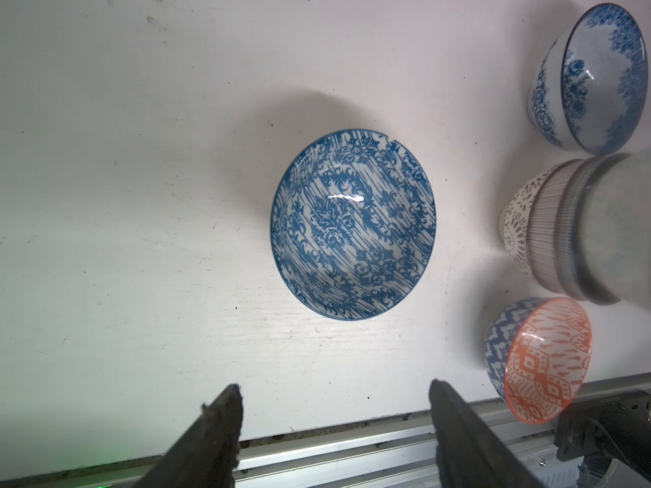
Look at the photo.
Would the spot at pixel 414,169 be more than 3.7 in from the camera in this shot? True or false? True
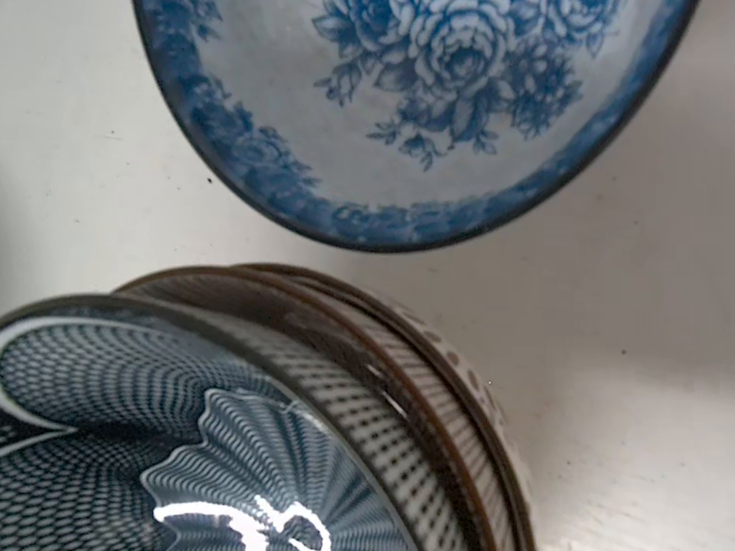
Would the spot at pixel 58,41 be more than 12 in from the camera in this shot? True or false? False
